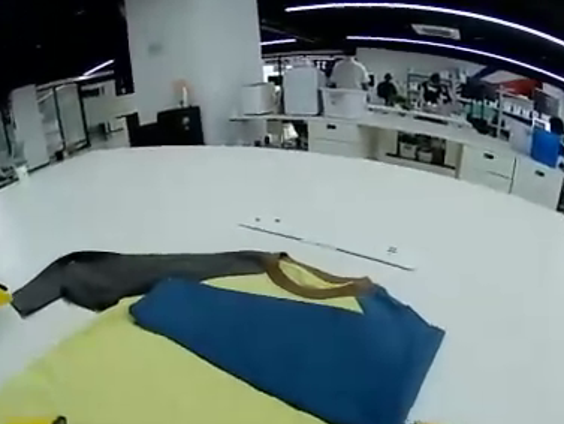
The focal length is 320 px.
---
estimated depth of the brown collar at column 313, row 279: 374 mm
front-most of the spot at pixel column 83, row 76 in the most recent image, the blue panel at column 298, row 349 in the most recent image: the blue panel at column 298, row 349 in the most recent image
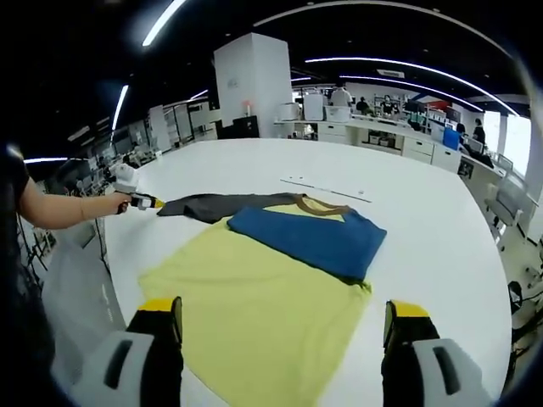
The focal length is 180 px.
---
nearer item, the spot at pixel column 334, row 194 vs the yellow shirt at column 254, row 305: the yellow shirt at column 254, row 305
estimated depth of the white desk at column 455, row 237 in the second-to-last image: 506 mm
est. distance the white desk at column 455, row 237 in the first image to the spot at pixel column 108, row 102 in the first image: 6793 mm
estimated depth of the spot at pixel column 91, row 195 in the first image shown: 782 mm
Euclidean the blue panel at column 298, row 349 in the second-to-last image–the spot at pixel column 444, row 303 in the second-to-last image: 200 mm
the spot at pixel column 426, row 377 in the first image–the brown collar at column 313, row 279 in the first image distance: 180 mm
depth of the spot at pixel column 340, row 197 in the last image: 461 mm
